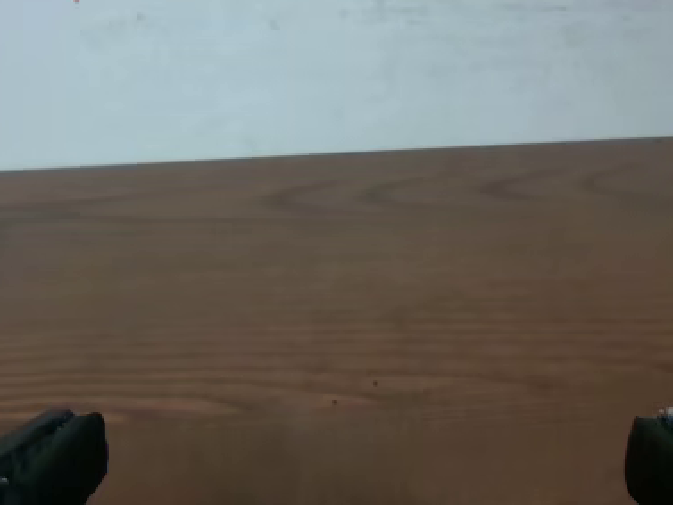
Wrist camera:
Query: Which of the two, the spot at (579, 181) or the spot at (468, 398), is further from the camera?
Result: the spot at (579, 181)
Query: Identify whichever of the spot at (622, 498) and the spot at (245, 134) lies farther from the camera.
Result: the spot at (245, 134)
Query: Checking: how far is the spot at (56, 334) from my camera right now? A rough figure will do.
Result: 39cm
Query: How far off is the spot at (22, 84) from whoever took this picture? A rough figure will do.
Result: 57cm
Query: What depth does the camera see the spot at (650, 45) at? A rough figure will do.
Result: 56cm
